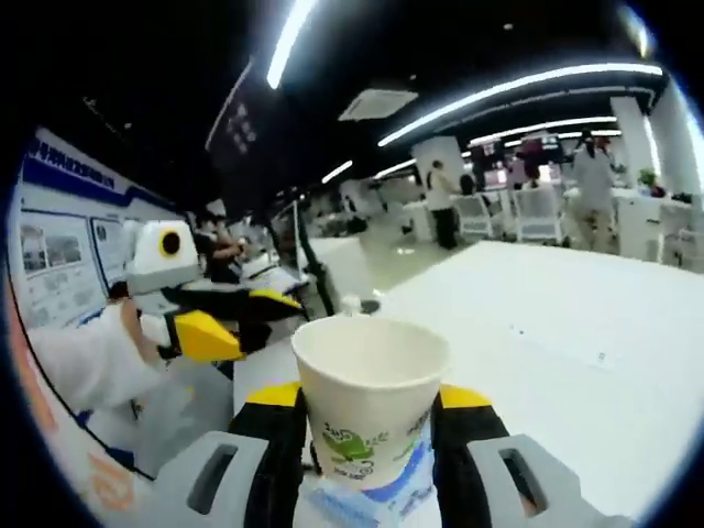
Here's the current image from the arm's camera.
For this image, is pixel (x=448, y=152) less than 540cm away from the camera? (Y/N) Y
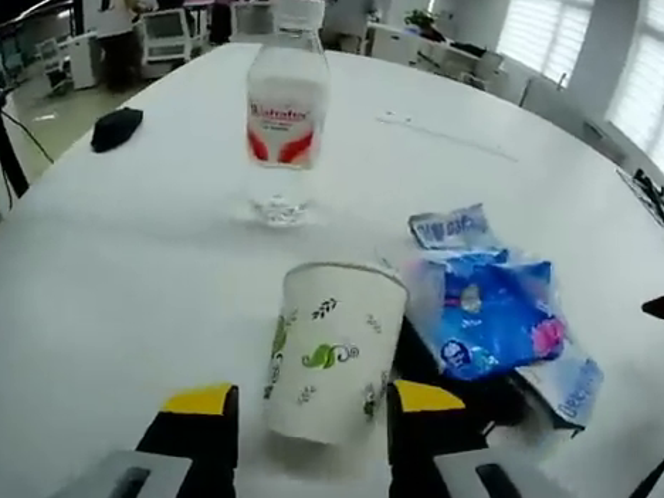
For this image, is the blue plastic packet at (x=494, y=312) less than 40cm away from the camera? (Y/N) Y
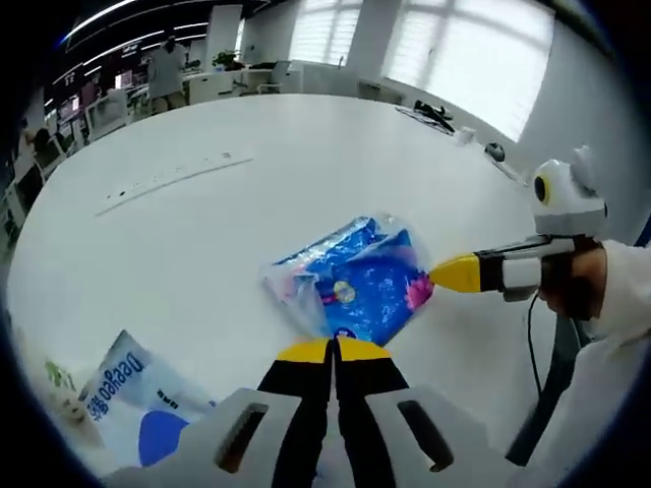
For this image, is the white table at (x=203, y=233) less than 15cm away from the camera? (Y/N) N
